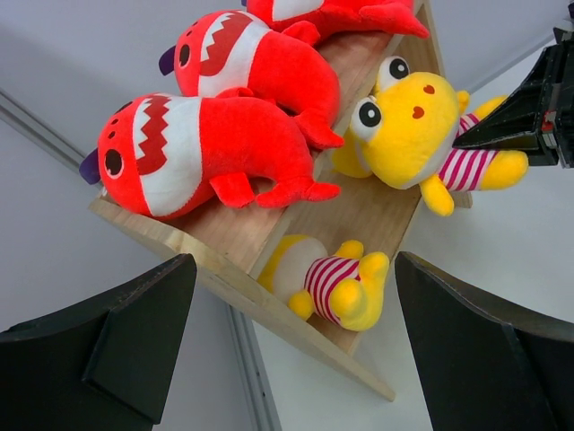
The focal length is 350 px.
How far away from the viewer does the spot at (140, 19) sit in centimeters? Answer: 58.0
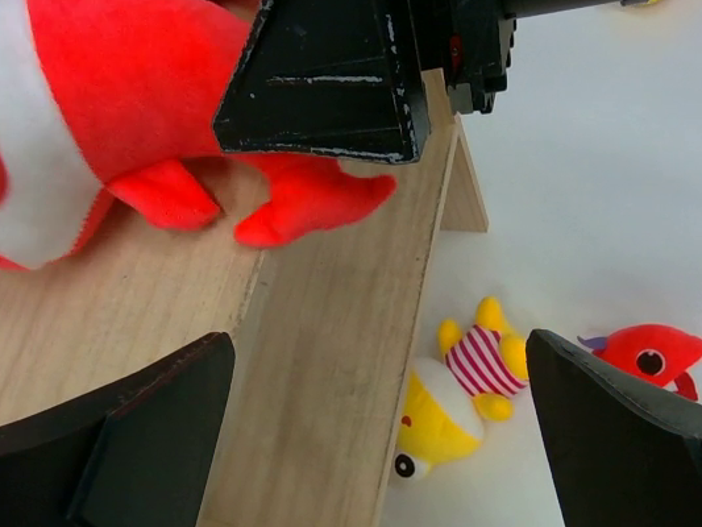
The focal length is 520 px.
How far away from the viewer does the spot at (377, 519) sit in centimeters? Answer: 36.1
